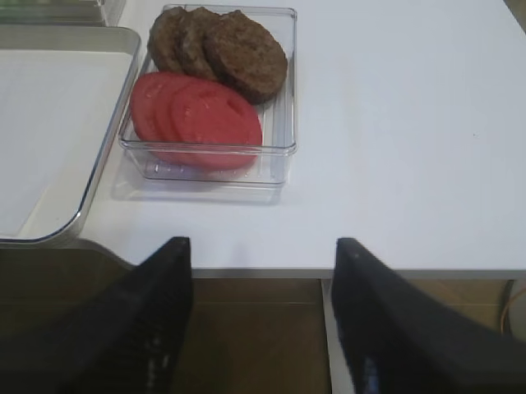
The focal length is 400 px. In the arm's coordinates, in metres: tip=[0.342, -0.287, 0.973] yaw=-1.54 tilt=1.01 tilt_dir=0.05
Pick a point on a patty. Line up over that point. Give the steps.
Patty: at (245, 57)
Spot straight below the gripper: (268, 373)
Gap right in the image ≈ -0.019 m
Gap up in the image ≈ 0.247 m
Image right, in the arm's axes = (cos(yaw), sin(yaw)) = (cos(-1.54), sin(-1.54)) = (0.031, -1.000)
Image up, in the arm's axes = (-sin(yaw), cos(yaw)) = (1.000, 0.031)
Move = gap right × image right + gap up × image up = -0.019 × (0.031, -1.000) + 0.247 × (1.000, 0.031) = (0.246, 0.027) m
New position = tip + move = (0.342, -0.287) + (0.246, 0.027) = (0.588, -0.260) m
Length of the move = √(0.246² + 0.027²) = 0.247 m
Lined up already (within 0.02 m)? 0.247 ≥ 0.02, so no
